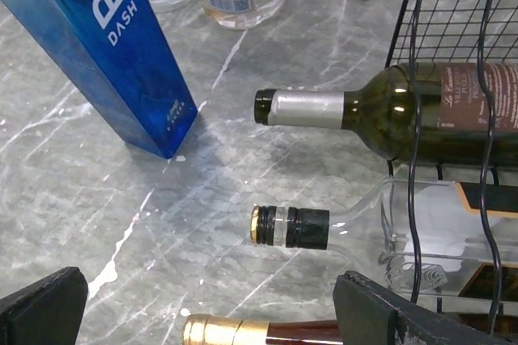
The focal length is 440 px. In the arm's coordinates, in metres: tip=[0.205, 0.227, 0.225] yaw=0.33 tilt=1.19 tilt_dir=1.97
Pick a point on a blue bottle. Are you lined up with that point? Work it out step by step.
Blue bottle: at (95, 29)
Spot straight below the gripper: (262, 324)
Gap right in the image ≈ -0.081 m
Gap up in the image ≈ 0.162 m
Image right, in the arm's axes = (cos(yaw), sin(yaw)) = (cos(0.33), sin(0.33)) = (0.946, 0.324)
Image up, in the arm's axes = (-sin(yaw), cos(yaw)) = (-0.324, 0.946)
Move = gap right · image right + gap up · image up = -0.081 · (0.946, 0.324) + 0.162 · (-0.324, 0.946) = (-0.129, 0.127) m
New position = tip + move = (0.205, 0.227) + (-0.129, 0.127) = (0.076, 0.354) m
Length of the move = √((-0.129)² + 0.127²) = 0.181 m
Lined up (within 0.02 m)? 0.181 ≥ 0.02, so no
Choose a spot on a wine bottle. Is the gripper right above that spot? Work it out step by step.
Wine bottle: at (372, 111)
Spot straight below the gripper: (262, 324)
Gap right in the image ≈ 0.087 m
Gap up in the image ≈ 0.150 m
Image right, in the arm's axes = (cos(yaw), sin(yaw)) = (cos(0.33), sin(0.33)) = (0.946, 0.324)
Image up, in the arm's axes = (-sin(yaw), cos(yaw)) = (-0.324, 0.946)
Move = gap right · image right + gap up · image up = 0.087 · (0.946, 0.324) + 0.150 · (-0.324, 0.946) = (0.034, 0.170) m
New position = tip + move = (0.205, 0.227) + (0.034, 0.170) = (0.239, 0.397) m
Length of the move = √(0.034² + 0.170²) = 0.173 m
Lined up (within 0.02 m)? 0.173 ≥ 0.02, so no
